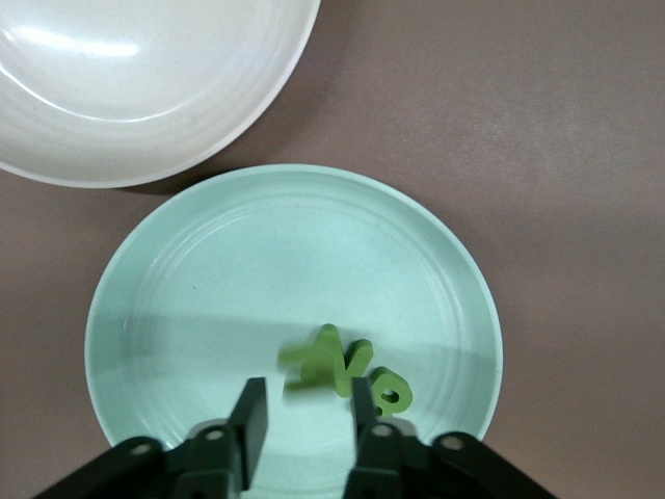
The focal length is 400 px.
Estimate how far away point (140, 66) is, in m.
0.19
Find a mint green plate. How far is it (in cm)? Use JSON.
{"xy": [262, 255], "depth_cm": 20.3}
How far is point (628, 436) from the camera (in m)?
0.24
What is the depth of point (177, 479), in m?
0.09
